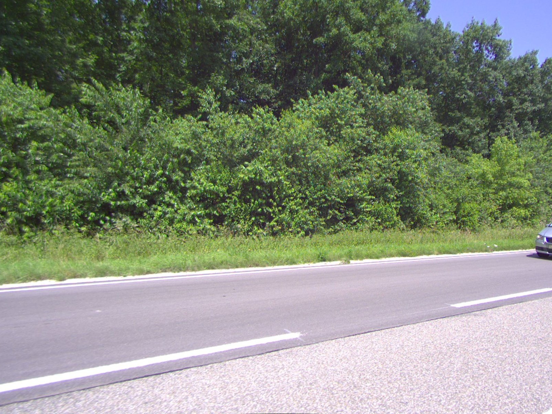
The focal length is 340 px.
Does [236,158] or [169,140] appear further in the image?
[236,158]

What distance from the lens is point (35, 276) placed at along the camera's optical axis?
687 centimetres

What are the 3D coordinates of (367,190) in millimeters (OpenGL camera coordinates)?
(4601, 784, -16963)

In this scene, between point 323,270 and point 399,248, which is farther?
point 399,248

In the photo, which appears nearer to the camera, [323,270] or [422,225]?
[323,270]

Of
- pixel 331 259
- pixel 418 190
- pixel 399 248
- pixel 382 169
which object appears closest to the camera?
pixel 331 259

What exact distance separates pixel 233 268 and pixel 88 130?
593 centimetres

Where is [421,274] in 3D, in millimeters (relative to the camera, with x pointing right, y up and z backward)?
(3434, -1524, -7924)

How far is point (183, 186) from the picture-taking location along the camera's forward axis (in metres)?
13.6

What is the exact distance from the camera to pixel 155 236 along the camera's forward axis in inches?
437

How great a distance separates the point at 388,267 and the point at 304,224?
17.9 ft

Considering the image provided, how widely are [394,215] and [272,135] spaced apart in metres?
7.05

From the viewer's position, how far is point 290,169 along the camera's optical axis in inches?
539

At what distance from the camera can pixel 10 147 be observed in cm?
1064

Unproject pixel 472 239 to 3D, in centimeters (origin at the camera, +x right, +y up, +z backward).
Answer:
(948, -150, -1617)

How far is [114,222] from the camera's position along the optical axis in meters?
10.8

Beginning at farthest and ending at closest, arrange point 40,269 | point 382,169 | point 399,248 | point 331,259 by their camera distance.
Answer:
point 382,169 → point 399,248 → point 331,259 → point 40,269

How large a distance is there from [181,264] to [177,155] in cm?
566

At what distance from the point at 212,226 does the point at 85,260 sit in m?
5.03

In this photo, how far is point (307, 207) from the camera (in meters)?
14.8

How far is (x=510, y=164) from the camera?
23588 mm

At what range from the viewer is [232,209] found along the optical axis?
12.1 metres

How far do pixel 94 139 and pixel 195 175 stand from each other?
12.4 feet
